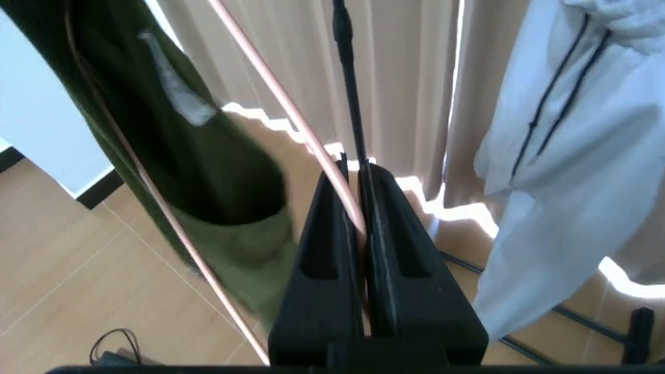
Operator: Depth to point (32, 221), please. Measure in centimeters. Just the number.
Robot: 164.3
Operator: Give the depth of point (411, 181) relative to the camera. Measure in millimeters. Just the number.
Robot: 1249
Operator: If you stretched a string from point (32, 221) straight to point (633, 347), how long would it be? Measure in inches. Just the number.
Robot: 93.4
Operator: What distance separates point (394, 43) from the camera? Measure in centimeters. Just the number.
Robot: 81.5
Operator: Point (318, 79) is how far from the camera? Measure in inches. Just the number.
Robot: 42.6
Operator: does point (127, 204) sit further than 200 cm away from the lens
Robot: no
